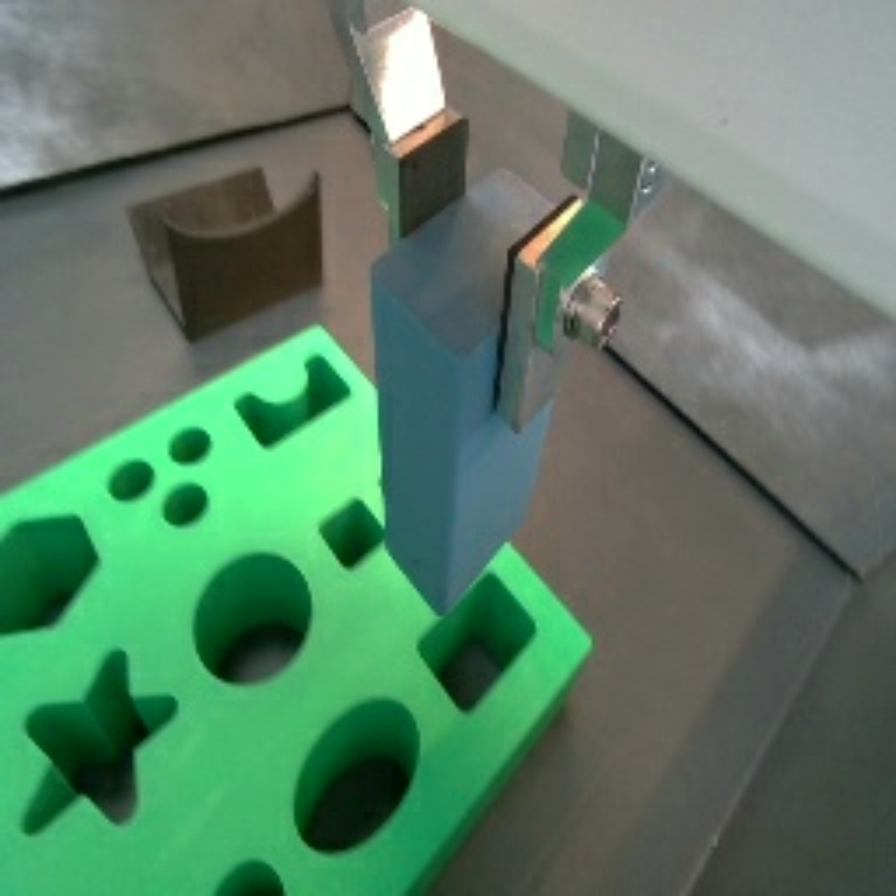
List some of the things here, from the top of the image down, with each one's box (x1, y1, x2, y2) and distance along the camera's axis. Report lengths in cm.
1. brown curved block: [130, 168, 322, 340]; 39.9 cm
2. green shape sorter board: [0, 329, 592, 896]; 28.3 cm

